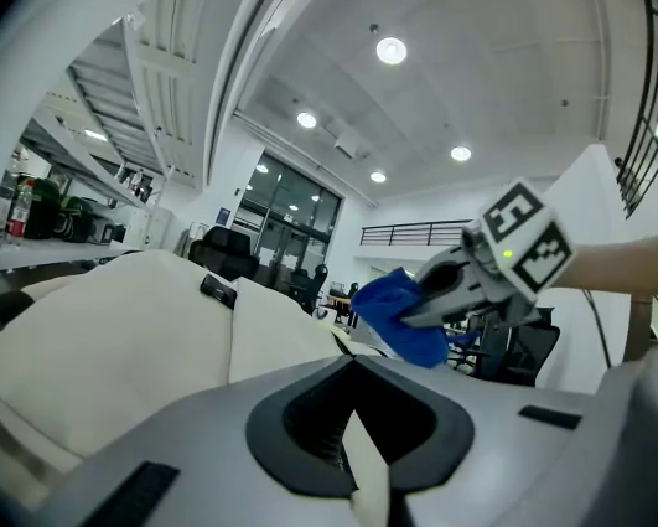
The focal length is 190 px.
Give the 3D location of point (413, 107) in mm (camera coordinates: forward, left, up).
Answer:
(3755, -2102, 4156)

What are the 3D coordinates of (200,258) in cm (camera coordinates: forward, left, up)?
(120.7, 91.1, 3.5)

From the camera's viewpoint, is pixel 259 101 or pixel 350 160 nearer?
pixel 259 101

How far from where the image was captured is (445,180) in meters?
5.341

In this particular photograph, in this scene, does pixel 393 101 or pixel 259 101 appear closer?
pixel 393 101

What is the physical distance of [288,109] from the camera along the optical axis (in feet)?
15.816

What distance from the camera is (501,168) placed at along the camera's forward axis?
3.918m

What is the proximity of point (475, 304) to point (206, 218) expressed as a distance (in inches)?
222.67

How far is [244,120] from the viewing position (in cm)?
439.0

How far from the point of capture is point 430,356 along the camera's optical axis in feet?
0.684

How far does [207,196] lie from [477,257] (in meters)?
5.777

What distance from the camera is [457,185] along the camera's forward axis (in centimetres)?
498.8

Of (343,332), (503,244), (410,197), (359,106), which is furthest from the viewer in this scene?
(410,197)

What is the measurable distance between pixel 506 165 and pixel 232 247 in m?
7.043

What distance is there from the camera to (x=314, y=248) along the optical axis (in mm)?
6792

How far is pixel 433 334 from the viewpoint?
0.656 ft

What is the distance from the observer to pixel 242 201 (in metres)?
5.270

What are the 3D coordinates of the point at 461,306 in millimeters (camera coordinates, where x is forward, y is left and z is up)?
(153, -129, -43)

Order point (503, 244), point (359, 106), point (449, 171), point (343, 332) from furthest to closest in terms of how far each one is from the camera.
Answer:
point (449, 171), point (359, 106), point (343, 332), point (503, 244)

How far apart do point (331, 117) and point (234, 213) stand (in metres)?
4.029

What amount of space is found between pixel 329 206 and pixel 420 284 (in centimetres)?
715.6

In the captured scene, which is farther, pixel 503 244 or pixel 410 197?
pixel 410 197

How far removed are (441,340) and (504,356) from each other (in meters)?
1.832
